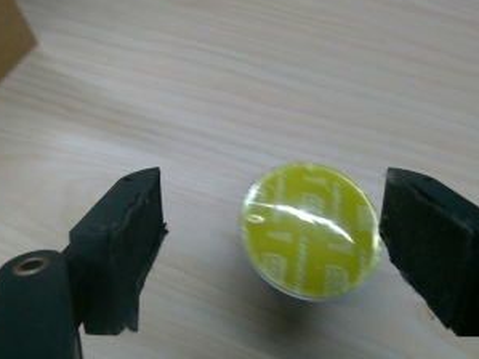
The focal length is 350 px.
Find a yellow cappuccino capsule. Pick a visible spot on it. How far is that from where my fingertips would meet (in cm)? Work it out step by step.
Where the fingertips would meet: pixel (268, 186), depth ≈ 11.2 cm
Yellow cappuccino capsule: pixel (308, 220), depth ≈ 12.9 cm
Ahead = object depth - fingertip depth = 12.9 - 11.2 = 1.7 cm
Right of the fingertips ≈ 1.6 cm
Down from the fingertips ≈ 1.3 cm
Total distance = sqrt(ahead^2 + right^2 + down^2) = sqrt(1.7^2 + 1.6^2 + 1.3^2) = 2.7 cm
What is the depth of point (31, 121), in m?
0.189
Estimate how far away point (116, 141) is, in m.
0.186
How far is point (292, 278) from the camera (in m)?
0.118
